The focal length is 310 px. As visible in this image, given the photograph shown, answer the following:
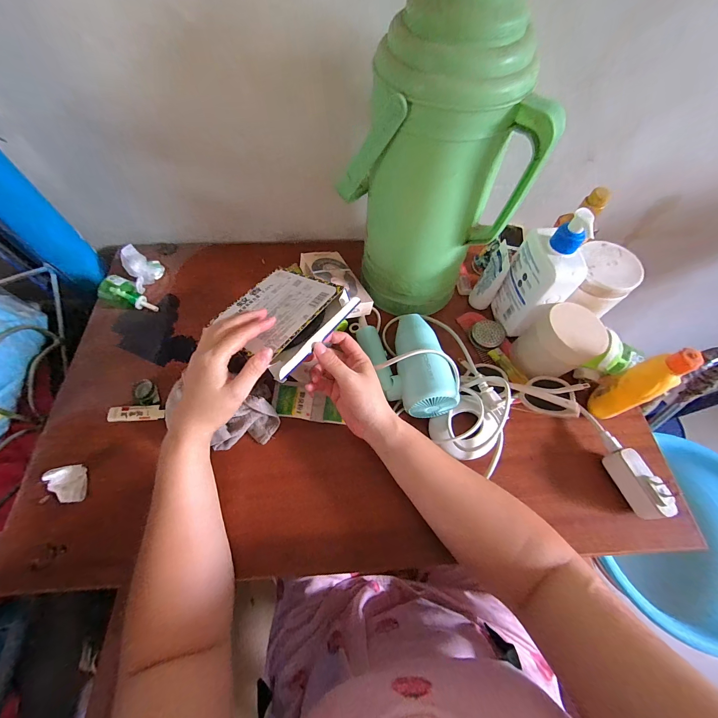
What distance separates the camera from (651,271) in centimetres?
81.9

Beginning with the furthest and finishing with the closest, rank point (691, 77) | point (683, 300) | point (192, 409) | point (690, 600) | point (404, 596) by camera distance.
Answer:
point (683, 300) → point (690, 600) → point (404, 596) → point (691, 77) → point (192, 409)

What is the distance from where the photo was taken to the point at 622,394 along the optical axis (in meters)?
0.381

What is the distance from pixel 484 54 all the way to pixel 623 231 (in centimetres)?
54.4

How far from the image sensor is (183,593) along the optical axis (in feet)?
0.929

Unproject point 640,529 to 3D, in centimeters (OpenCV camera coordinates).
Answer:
(33.4, 20.3, 37.3)

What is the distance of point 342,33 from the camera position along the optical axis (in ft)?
1.121

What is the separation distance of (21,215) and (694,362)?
81.1cm

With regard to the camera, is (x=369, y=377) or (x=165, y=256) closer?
(x=369, y=377)

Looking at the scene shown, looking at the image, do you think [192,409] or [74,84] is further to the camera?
[74,84]

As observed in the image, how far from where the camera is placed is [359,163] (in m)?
0.324

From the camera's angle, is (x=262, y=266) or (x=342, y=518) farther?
(x=262, y=266)

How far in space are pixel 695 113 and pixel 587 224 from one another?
247mm

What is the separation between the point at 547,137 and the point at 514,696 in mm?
464

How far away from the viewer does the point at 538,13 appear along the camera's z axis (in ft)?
1.162

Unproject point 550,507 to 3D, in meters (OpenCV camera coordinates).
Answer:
(0.235, 0.182, 0.386)

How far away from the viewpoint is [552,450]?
409mm

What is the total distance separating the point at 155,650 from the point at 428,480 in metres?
0.275

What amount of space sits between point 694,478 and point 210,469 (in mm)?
934

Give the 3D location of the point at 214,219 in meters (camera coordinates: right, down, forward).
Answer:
(-0.248, -0.240, 0.539)

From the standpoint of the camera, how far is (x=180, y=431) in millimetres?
320

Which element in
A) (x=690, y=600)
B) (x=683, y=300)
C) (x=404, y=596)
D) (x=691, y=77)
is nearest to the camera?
(x=691, y=77)

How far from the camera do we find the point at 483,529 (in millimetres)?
310
